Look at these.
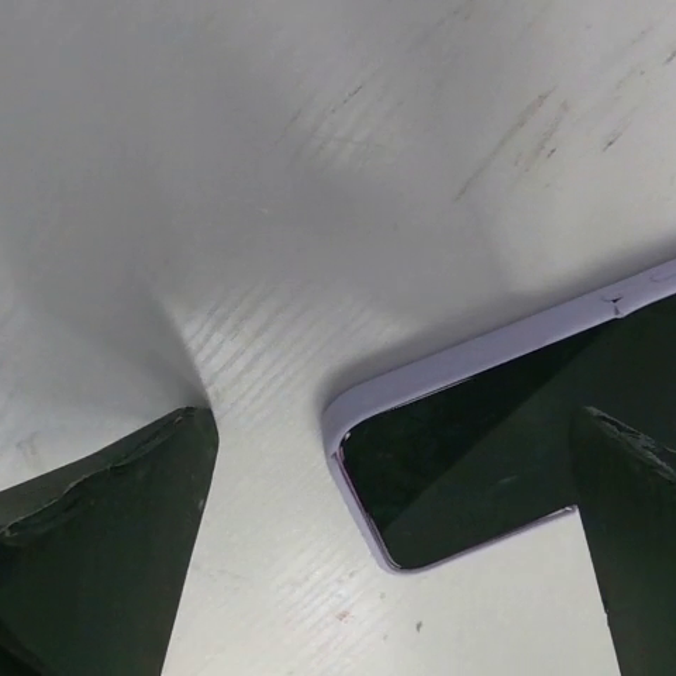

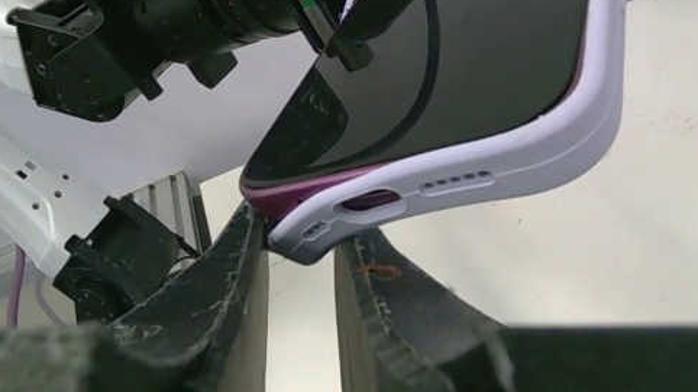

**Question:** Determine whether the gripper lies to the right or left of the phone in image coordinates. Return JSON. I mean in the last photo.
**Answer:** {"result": "left"}

